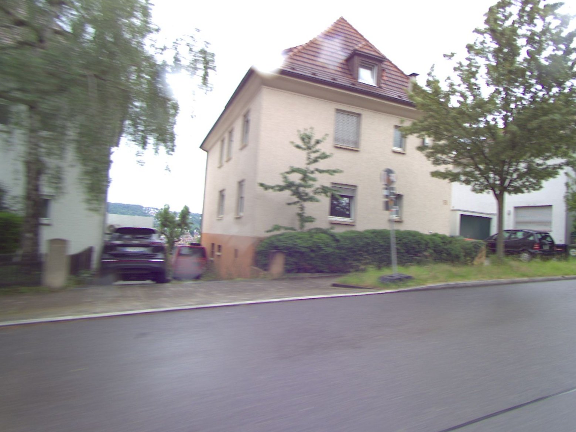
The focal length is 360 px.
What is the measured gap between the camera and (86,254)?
13219mm

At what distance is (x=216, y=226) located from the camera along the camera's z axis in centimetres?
2032

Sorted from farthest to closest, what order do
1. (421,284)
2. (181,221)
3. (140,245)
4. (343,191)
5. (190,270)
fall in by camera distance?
1. (181,221)
2. (190,270)
3. (343,191)
4. (140,245)
5. (421,284)

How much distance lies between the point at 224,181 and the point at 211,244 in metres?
4.56

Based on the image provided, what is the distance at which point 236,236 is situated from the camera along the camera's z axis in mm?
15577

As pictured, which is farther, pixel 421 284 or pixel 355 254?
pixel 355 254

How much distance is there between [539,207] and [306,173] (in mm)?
15627

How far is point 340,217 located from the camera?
1529 centimetres

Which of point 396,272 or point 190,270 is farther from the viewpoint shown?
point 190,270

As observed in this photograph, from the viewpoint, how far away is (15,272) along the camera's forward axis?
27.7ft

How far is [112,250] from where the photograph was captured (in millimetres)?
9713

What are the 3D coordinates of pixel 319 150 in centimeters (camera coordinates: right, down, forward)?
(129, -255, 1478)

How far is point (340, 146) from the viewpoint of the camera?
1511 cm

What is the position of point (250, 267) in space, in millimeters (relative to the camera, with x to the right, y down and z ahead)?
(-1322, 1738, 12741)

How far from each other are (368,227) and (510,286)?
5.57 metres

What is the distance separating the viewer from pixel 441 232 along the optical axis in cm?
1476

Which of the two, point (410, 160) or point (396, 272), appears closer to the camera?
point (396, 272)

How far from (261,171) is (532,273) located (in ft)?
30.5

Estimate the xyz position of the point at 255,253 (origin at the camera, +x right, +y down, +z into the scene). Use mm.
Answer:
(-1156, 1285, 12937)

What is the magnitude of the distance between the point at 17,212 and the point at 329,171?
31.9 feet

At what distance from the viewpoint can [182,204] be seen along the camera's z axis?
29730 mm

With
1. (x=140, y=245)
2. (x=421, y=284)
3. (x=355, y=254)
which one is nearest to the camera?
(x=421, y=284)

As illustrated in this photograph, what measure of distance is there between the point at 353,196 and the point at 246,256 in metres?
5.17
